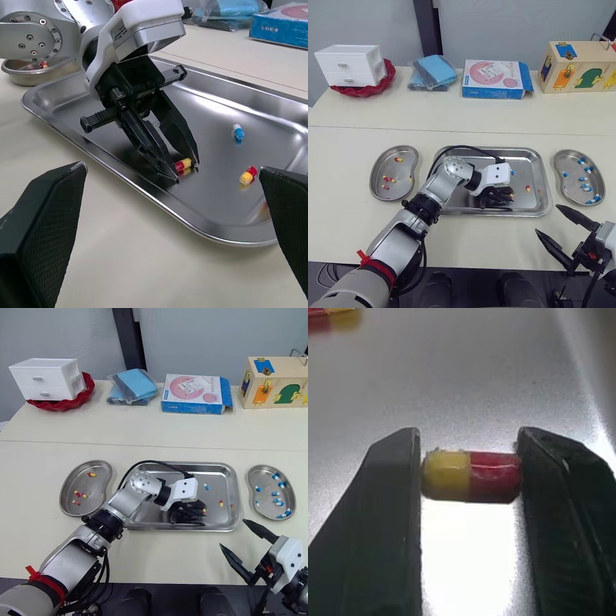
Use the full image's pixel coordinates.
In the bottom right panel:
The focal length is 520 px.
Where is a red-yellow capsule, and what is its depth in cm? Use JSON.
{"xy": [473, 474], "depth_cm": 9.9}
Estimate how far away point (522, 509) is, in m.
0.101
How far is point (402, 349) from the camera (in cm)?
12.2
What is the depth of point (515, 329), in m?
0.123
